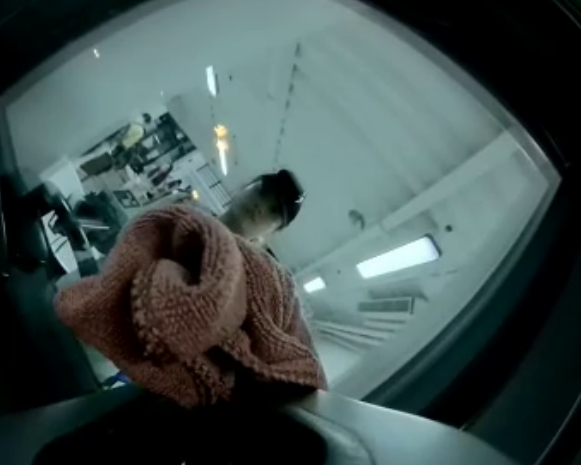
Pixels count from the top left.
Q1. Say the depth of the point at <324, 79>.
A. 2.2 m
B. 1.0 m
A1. A. 2.2 m

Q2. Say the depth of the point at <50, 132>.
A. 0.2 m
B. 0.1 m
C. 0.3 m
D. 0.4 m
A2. D. 0.4 m

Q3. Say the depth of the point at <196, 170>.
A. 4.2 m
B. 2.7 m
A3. A. 4.2 m

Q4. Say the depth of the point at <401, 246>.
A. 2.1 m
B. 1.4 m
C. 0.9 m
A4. A. 2.1 m

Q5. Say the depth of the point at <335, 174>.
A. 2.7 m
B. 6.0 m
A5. A. 2.7 m

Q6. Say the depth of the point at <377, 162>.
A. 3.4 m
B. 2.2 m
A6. B. 2.2 m

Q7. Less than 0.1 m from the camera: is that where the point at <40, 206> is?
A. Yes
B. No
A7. B. No

